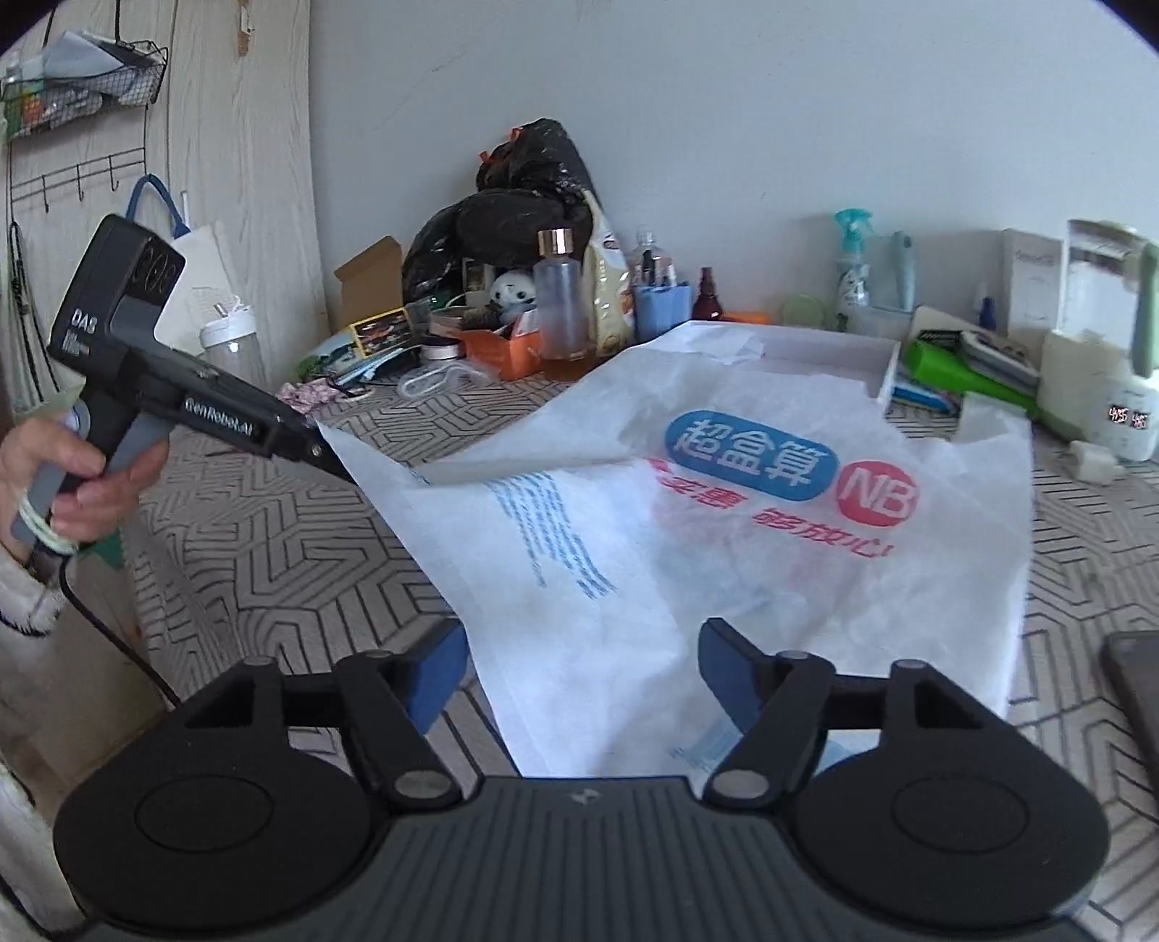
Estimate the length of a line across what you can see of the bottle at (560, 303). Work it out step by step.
True size ≈ 5.9 cm
Edges: (536, 307), (585, 301)
Apparent size = √((585 − 536)² + (307 − 301)²) = 49 px
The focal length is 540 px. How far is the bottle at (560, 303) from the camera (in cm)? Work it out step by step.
Distance = focal length × true size ÷ apparent size = 540 × 5.9 ÷ 49 = 65.0 cm
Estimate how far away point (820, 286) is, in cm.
63.5
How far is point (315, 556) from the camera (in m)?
0.329
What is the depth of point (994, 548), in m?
0.253
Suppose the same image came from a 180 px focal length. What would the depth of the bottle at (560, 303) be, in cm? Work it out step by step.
Distance = focal length × true size ÷ apparent size = 180 × 5.9 ÷ 49 = 21.7 cm
